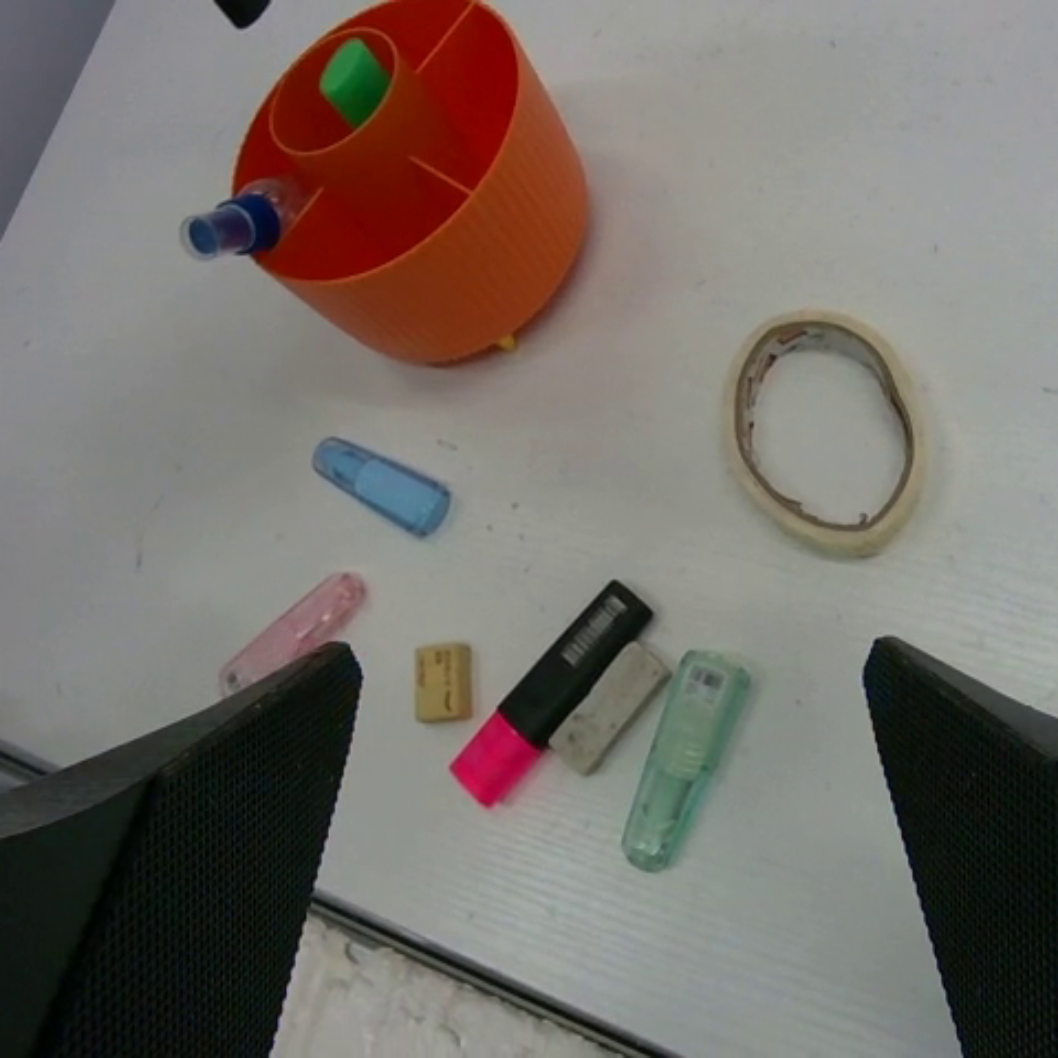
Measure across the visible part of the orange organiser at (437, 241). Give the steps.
Physical size: about 14.3 cm
Edges: (289, 71), (561, 282)
Size in the image = sqrt((561 - 289)^2 + (282 - 71)^2) = 344 px
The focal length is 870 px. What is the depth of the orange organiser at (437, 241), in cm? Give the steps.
Depth = focal length * physical size / size in the image = 870 * 14.3 / 344 = 36.2 cm
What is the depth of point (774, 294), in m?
0.39
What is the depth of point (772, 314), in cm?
38.3
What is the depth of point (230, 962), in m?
0.10
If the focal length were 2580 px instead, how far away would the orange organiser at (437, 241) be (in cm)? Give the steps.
Depth = focal length * physical size / size in the image = 2580 * 14.3 / 344 = 107.2 cm
